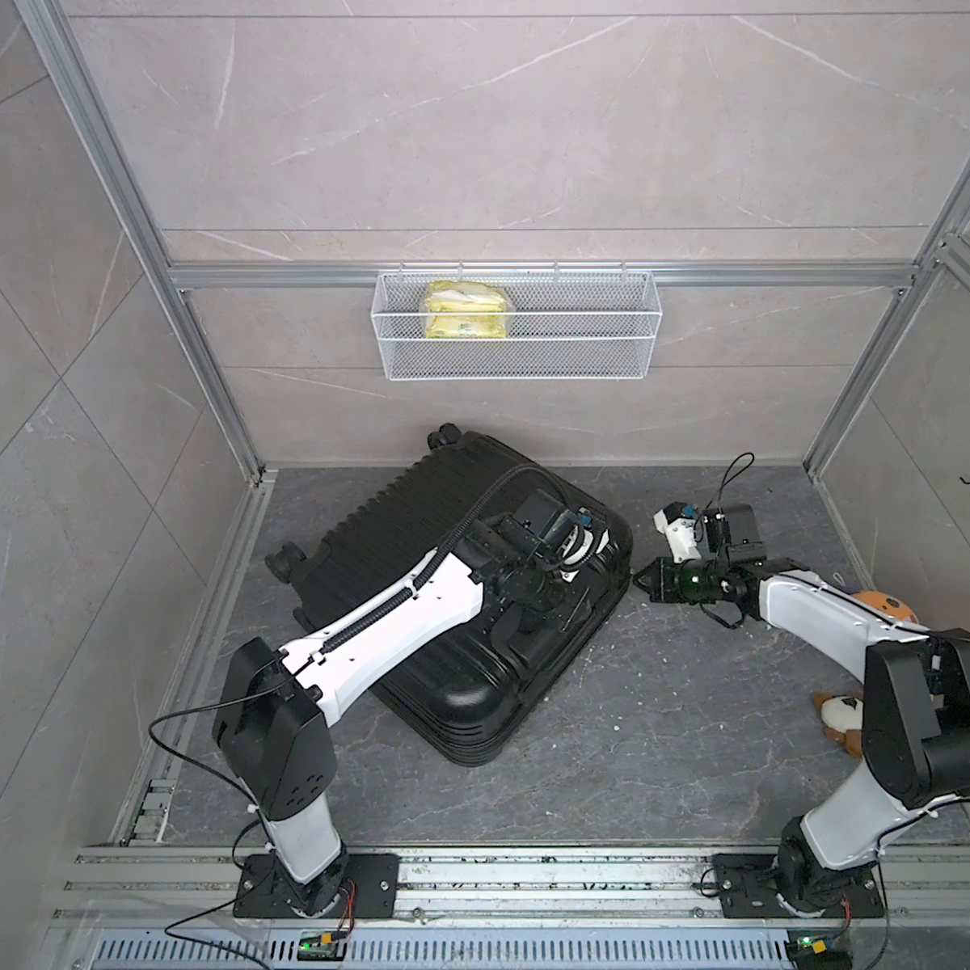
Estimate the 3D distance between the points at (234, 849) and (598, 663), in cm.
57.0
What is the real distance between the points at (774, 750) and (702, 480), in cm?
54.4
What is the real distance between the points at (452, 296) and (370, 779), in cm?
71.4
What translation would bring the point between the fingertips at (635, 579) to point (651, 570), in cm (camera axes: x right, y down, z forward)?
1.5, -1.9, -3.9
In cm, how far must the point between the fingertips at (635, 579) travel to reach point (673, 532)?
11.1
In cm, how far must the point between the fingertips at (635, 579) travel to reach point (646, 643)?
11.6
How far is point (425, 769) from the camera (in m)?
0.849
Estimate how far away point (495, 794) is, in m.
0.829
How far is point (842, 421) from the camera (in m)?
1.158
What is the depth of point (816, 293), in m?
0.984
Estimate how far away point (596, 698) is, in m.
0.918
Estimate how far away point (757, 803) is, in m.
0.820
